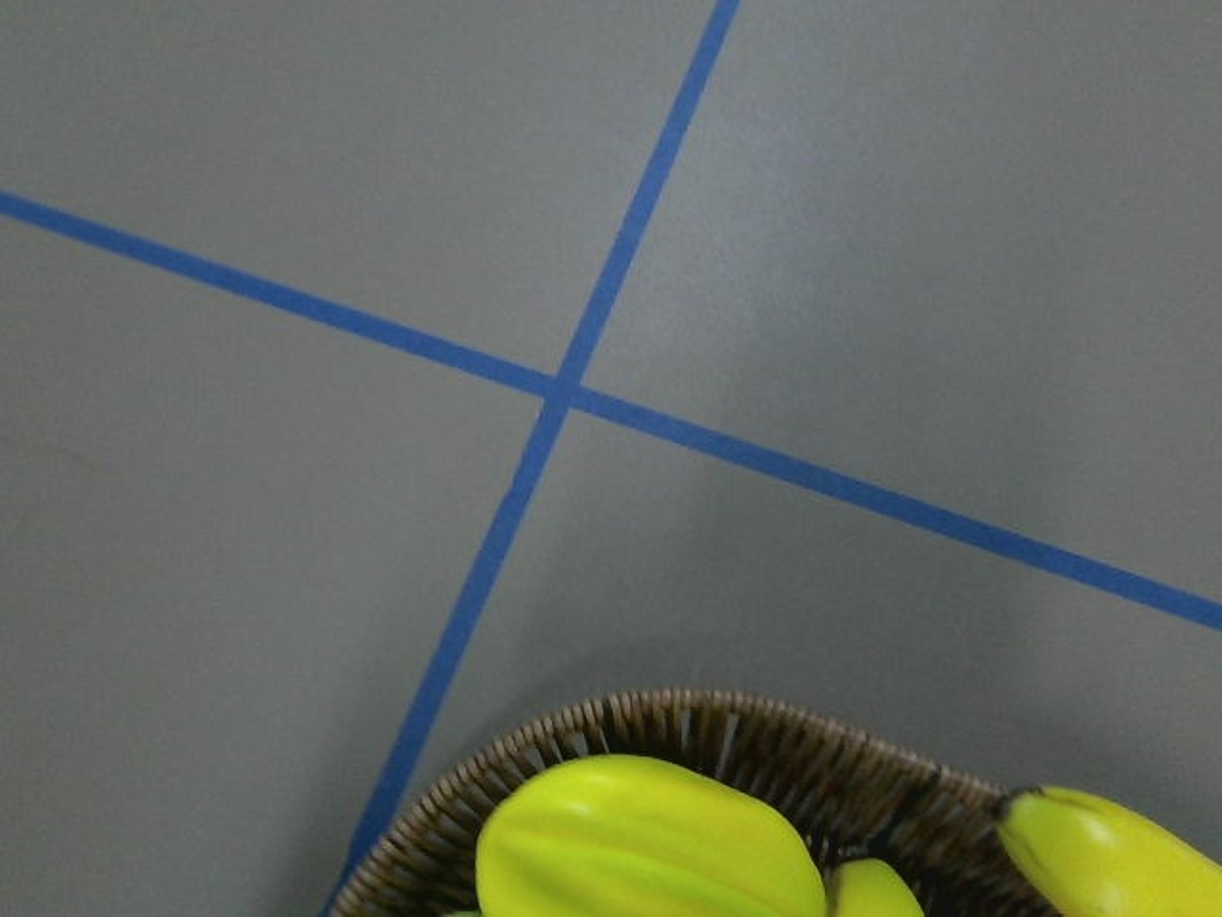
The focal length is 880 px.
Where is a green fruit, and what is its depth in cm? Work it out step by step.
Pixel: (608, 835)
Endpoints: (480, 835), (797, 835)
Apparent size = 797 - 480 = 317 px
Actual size ≈ 9.1 cm
Distance = focal length × actual size / apparent size = 880 × 9.1 / 317 = 25.3 cm
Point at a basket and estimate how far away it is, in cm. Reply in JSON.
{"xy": [854, 793], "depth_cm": 28.0}
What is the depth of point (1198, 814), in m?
0.308
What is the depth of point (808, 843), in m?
0.291
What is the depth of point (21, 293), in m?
0.359
